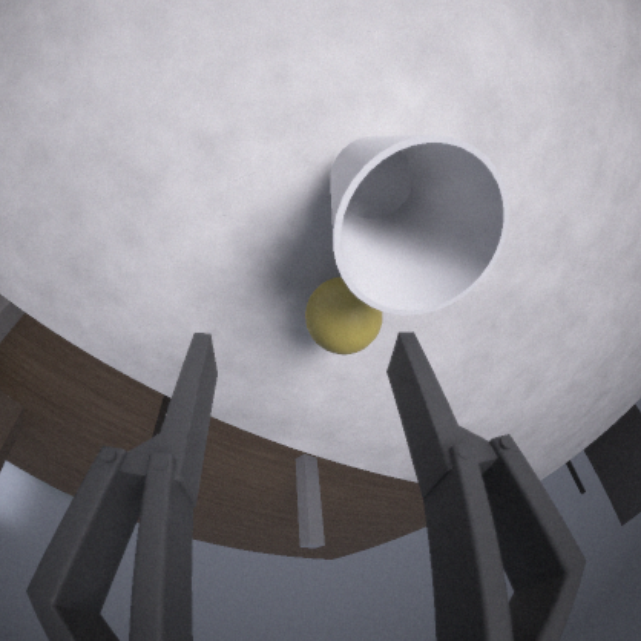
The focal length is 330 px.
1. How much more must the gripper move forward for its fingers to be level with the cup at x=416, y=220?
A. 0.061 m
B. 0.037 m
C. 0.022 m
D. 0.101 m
D.
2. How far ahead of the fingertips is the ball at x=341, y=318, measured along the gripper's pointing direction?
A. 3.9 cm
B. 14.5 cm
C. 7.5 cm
C.
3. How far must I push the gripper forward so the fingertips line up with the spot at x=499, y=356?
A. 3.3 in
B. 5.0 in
B.
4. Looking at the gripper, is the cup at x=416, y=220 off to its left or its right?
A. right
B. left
A.
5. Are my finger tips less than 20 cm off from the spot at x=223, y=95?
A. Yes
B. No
A.
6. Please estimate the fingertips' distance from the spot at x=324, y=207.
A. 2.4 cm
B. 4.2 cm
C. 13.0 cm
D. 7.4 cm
C.
